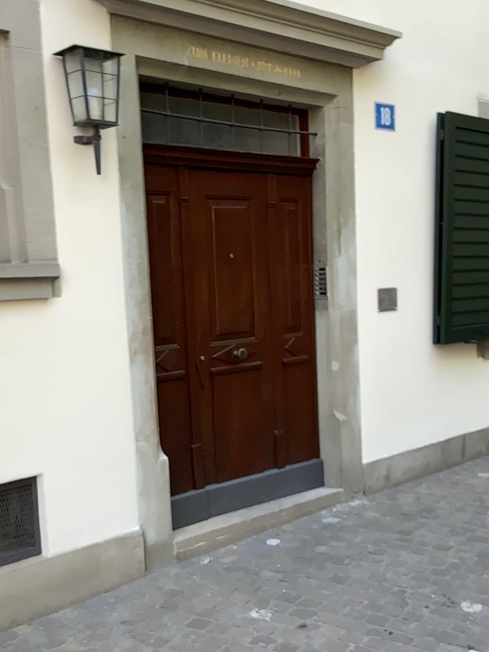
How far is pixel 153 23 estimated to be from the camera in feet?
14.1

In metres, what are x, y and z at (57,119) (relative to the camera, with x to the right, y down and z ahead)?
(-0.81, -0.89, 3.89)

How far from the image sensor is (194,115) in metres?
4.69

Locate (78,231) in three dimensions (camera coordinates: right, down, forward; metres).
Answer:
(-0.74, -0.42, 3.99)

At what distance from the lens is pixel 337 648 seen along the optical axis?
3.38 m

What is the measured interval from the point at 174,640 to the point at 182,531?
1126 millimetres

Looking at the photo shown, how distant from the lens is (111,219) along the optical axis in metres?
4.13

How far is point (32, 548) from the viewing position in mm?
3873

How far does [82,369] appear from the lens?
158 inches

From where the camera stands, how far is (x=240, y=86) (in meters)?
4.76

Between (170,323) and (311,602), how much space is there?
1603 mm

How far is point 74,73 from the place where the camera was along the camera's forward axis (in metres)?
3.98

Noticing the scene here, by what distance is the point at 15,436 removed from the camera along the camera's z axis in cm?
375

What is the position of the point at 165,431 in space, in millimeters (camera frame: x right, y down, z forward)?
(-408, 549, 4594)
